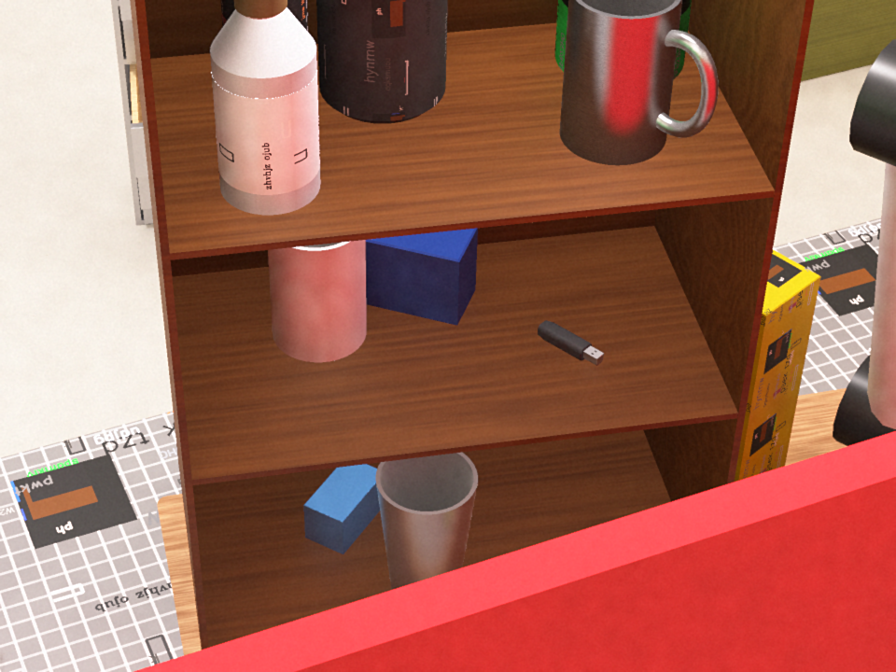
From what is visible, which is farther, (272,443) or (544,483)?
(544,483)

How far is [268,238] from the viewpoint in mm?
1118

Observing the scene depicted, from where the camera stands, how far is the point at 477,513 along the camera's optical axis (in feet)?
4.816

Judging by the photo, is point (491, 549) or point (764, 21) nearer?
point (764, 21)

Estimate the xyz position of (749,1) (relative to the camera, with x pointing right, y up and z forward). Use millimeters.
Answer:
(186, 206, 1171)

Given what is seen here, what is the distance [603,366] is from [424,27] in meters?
0.287

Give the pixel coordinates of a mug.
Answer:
(318, 300)

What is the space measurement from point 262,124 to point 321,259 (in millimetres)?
182

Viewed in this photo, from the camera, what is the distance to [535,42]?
1.285 m

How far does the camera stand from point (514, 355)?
132.6 cm

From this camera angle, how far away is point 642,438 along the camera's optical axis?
1535 mm

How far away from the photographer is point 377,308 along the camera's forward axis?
1362 mm

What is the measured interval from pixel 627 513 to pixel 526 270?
21.6 cm

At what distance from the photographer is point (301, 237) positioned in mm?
1119

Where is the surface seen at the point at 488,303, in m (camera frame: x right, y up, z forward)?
(0.029, 0.023, 1.368)

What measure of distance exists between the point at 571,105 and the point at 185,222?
0.248 m

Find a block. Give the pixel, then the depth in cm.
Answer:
(423,273), 132.7 cm

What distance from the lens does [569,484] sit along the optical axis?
4.900 feet

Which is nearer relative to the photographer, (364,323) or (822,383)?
(364,323)
